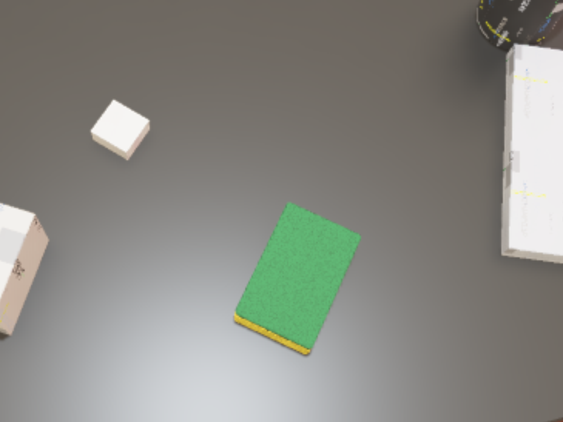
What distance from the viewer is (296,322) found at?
0.682m

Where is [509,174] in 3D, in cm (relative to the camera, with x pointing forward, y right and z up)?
(74.5, 18.4, 2.9)

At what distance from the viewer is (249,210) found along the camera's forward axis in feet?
2.411

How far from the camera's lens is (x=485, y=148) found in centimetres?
77.0

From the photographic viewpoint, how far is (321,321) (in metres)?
0.684

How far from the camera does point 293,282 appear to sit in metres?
0.691

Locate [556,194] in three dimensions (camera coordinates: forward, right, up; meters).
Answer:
(0.739, 0.219, 0.013)

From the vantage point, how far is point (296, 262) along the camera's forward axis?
2.284 feet

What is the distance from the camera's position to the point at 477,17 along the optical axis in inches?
31.54

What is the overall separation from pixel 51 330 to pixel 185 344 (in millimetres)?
101

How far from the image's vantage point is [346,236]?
0.706m

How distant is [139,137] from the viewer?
28.95 inches

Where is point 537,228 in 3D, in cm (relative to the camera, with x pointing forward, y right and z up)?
(72.9, 20.1, -1.4)
